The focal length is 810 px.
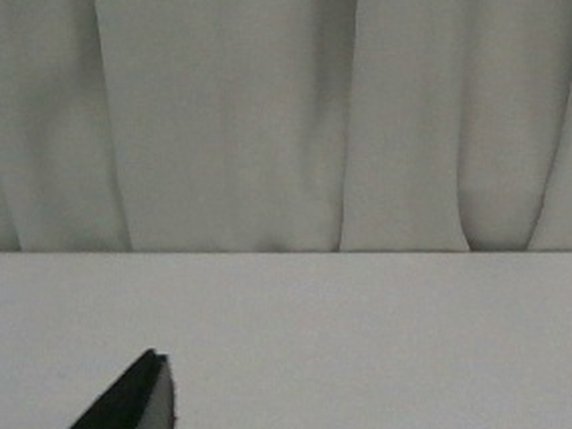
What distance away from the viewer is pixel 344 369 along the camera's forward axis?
48.5cm

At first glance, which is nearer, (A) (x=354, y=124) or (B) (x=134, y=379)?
(B) (x=134, y=379)

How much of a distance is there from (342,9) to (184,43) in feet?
0.310

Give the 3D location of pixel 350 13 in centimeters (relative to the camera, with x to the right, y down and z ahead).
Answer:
(3.8, -11.9, 47.0)

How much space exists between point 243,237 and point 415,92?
16.8 centimetres

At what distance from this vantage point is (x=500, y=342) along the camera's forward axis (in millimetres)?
500

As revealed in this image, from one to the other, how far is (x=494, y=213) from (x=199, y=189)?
204 mm

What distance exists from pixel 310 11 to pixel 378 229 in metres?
0.171

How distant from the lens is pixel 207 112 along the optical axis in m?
0.503

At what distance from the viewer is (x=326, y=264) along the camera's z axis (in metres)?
0.576

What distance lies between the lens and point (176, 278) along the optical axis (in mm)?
564

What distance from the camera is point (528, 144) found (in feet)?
1.701

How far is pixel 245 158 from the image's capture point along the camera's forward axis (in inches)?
20.76

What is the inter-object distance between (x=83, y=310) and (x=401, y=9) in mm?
282

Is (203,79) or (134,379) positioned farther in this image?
(203,79)

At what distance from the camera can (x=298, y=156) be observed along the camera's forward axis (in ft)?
1.728

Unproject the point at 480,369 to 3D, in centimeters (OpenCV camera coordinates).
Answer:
(11.6, 9.2, 48.0)

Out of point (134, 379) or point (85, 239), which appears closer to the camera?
point (134, 379)

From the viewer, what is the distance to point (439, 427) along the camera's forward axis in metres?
0.445

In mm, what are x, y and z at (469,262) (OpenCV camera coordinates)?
(131, 34, 570)

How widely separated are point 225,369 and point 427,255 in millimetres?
176
